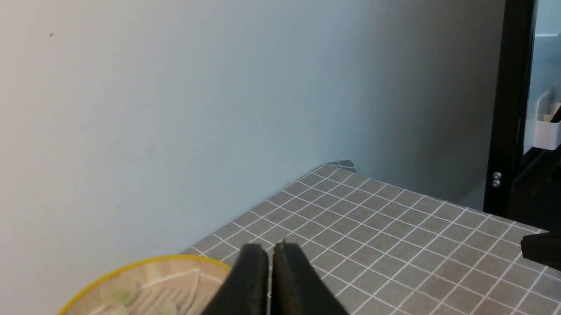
Estimate the true distance between the basket at (139, 267) and the spot at pixel (211, 4). Report lengths in cm.
Answer:
41.5
Depth order question: does the basket at (139, 267) come after the spot at pixel (384, 266) going away from the camera?
Answer:
no
What is the depth separation between the spot at pixel (83, 10) and the spot at pixel (476, 281), the farther of the two? Report lengths in cm.
Answer:
12.2
Estimate the distance that separates the spot at pixel (447, 302) and the spot at pixel (476, 281). Report lengths in cm.
Answer:
7.3
Depth to the spot at pixel (475, 262), please. Report lengths in cm.
Answer:
78.2
